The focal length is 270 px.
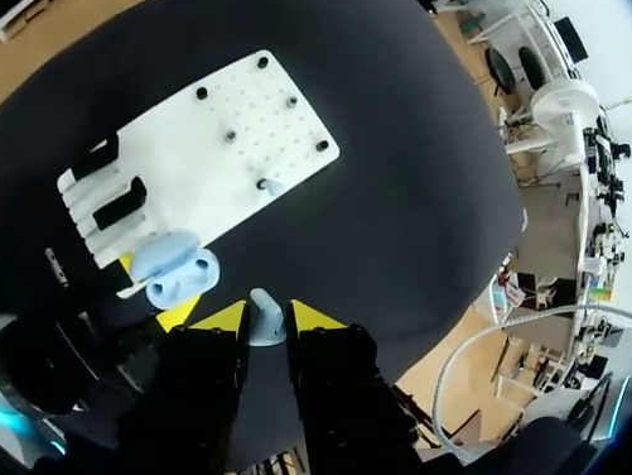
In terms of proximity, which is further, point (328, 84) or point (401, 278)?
point (401, 278)

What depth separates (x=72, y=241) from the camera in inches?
8.01

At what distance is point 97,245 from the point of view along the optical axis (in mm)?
211

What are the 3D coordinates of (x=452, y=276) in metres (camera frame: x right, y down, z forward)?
(0.216, 0.065, 0.382)

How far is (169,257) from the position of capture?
0.455ft

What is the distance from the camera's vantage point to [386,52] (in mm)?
322

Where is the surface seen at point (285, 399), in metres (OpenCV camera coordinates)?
(-0.032, 0.214, 0.303)

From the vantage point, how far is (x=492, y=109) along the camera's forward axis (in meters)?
1.545

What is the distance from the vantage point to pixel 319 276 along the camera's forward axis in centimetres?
30.4

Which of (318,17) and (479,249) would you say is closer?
(318,17)

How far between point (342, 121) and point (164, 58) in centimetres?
23.1

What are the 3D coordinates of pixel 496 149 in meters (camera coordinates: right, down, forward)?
(0.363, -0.156, 0.418)

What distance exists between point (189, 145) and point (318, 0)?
0.296 meters

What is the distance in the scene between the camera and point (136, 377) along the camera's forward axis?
23.7cm

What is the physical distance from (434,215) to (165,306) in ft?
1.140

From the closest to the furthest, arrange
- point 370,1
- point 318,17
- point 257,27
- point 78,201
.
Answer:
1. point 78,201
2. point 257,27
3. point 318,17
4. point 370,1

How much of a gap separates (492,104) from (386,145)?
1.987 meters

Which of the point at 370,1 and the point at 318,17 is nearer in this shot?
the point at 318,17

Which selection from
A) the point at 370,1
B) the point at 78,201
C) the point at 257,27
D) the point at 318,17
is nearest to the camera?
the point at 78,201

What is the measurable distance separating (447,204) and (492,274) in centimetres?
19.6

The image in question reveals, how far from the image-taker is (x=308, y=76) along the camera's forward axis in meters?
0.283

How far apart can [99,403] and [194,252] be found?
0.311 m

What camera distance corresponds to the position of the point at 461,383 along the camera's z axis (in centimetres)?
130.9
